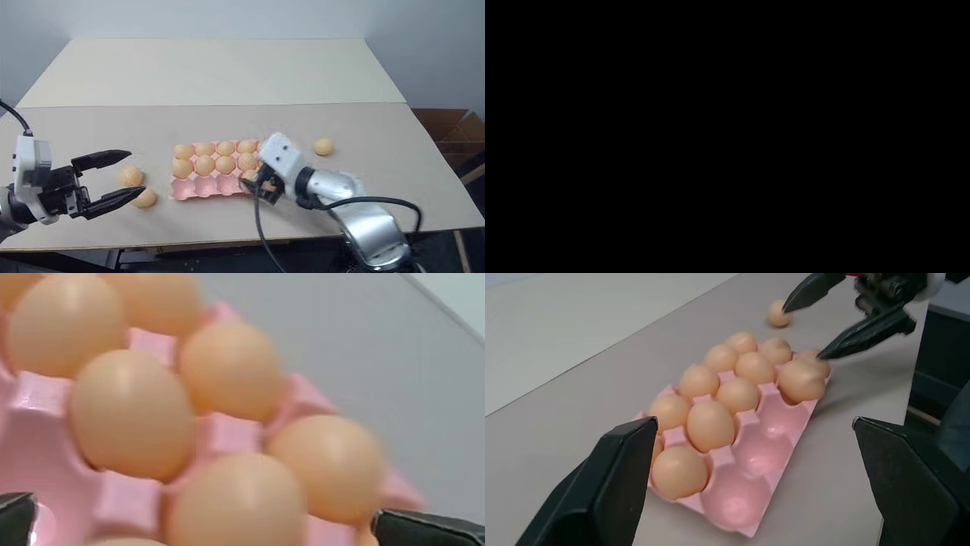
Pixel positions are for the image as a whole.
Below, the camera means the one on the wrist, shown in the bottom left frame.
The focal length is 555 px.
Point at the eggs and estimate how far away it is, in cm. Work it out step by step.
Location: (133, 413)
Edge pixels: (67, 402), (196, 422)
Size in the image = sqrt((196 - 67)^2 + (422 - 402)^2) = 131 px
Physical size: about 4.2 cm
Distance = focal length * physical size / size in the image = 555 * 4.2 / 131 = 17.8 cm
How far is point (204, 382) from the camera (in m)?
0.19
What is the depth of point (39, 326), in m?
0.18
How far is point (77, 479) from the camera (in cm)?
17.0
